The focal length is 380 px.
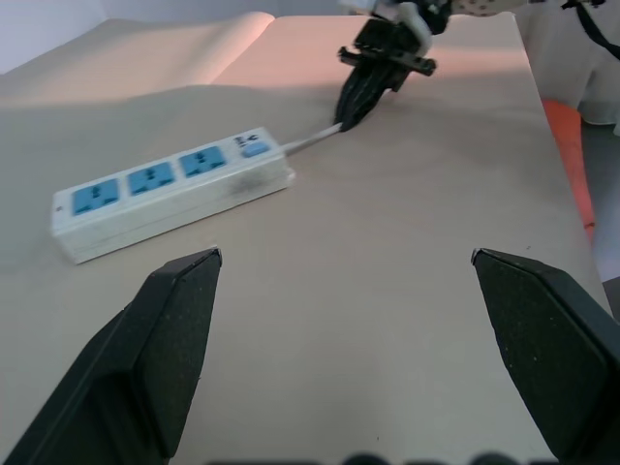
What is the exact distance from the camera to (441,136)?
0.359m

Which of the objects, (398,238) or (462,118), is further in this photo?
(462,118)

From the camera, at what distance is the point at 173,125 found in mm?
428

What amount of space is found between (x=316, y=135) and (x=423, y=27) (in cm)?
14.0

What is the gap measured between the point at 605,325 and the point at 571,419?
18mm

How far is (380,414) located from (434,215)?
0.500 feet

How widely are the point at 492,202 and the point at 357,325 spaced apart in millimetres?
149

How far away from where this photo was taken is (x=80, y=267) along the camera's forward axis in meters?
0.281

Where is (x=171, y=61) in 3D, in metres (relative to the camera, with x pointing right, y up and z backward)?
(-0.213, 0.268, -0.587)

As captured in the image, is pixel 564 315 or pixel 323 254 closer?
pixel 564 315

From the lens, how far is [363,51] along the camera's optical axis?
0.373m

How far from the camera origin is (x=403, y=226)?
0.908ft

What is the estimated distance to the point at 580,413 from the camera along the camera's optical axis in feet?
0.208

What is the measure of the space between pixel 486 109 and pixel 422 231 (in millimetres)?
199

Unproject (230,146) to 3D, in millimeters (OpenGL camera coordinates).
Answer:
(-66, 73, -319)

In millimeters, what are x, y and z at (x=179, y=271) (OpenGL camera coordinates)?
(-27, -8, -80)

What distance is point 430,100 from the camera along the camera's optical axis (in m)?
0.411

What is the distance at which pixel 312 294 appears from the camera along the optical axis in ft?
0.790

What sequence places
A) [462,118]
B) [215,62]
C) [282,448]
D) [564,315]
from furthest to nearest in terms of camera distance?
[215,62] > [462,118] > [282,448] > [564,315]

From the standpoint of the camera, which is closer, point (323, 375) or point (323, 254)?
point (323, 375)

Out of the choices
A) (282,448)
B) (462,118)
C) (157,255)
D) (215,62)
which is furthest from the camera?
(215,62)

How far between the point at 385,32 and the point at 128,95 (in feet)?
1.139

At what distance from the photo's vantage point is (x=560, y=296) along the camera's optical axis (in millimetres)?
70
